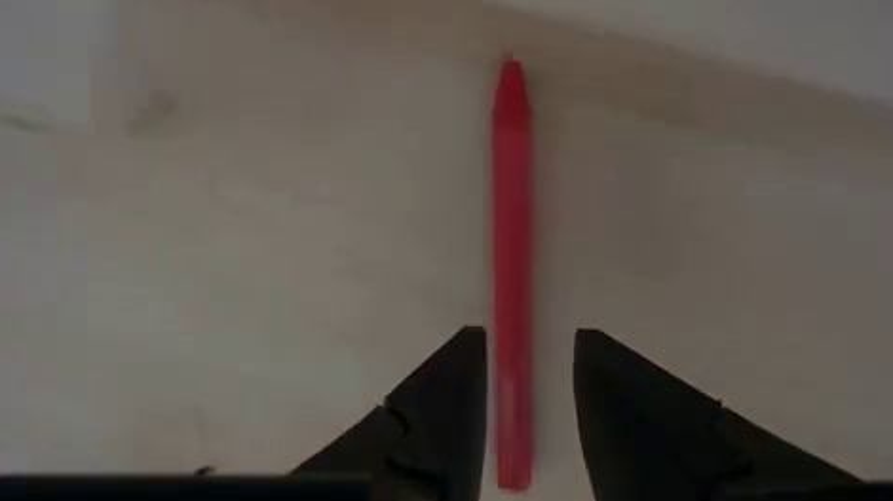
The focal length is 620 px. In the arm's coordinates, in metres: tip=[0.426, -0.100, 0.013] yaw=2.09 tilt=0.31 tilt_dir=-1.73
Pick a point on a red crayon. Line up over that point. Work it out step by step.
Red crayon: at (512, 268)
Where the gripper would land: (560, 327)
Offset right in the picture ≈ -0.010 m
Offset up in the picture ≈ 0.013 m
Picture right, in the arm's axes = (cos(yaw), sin(yaw)) = (cos(2.09), sin(2.09)) = (-0.496, 0.868)
Picture up, in the arm's axes = (-sin(yaw), cos(yaw)) = (-0.868, -0.496)
Move = offset right · picture right + offset up · picture up = -0.010 · (-0.496, 0.868) + 0.013 · (-0.868, -0.496) = (-0.006, -0.015) m
Goal = tip + move = (0.426, -0.100) + (-0.006, -0.015) = (0.420, -0.115) m
Length of the move = √((-0.006)² + (-0.015)²) = 0.016 m
Lined up before the move (within 0.02 m)? 0.016 < 0.02, so yes
